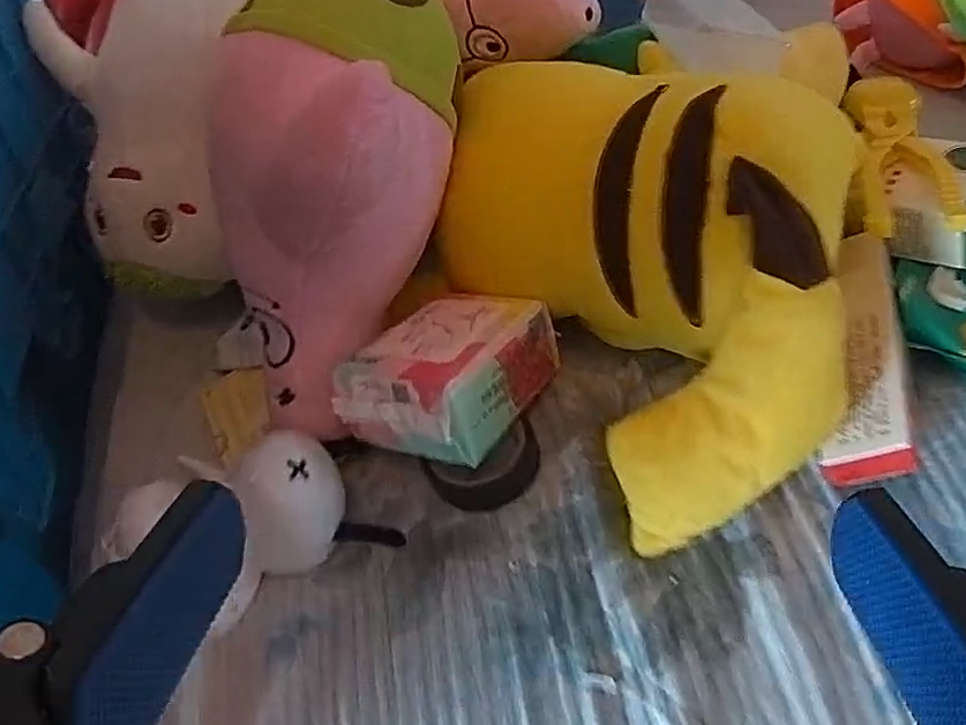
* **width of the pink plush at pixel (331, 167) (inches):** 3.6
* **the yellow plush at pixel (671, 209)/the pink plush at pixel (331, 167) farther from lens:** yellow plush
